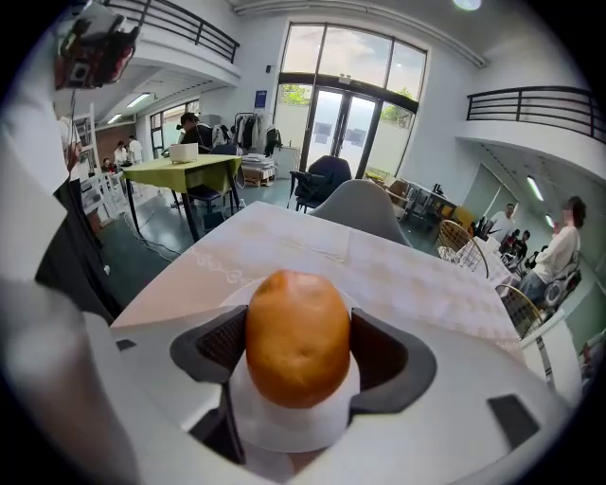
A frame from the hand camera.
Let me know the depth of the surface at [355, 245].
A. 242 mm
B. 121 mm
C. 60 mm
A
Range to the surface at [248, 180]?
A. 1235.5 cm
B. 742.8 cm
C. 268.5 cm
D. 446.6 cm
C
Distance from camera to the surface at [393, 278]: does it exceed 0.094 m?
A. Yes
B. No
A
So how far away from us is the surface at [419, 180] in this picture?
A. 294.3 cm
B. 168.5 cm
A
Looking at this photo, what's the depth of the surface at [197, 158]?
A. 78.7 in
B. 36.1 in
B
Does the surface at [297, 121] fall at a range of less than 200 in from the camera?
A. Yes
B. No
A
